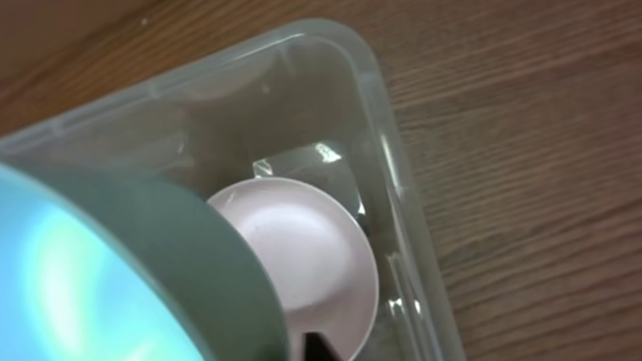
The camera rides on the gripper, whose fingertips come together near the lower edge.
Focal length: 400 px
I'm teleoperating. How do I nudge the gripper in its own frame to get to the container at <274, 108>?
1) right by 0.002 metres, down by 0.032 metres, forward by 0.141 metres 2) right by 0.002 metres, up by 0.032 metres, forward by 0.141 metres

2

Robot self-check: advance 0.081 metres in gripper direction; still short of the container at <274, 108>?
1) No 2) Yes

2

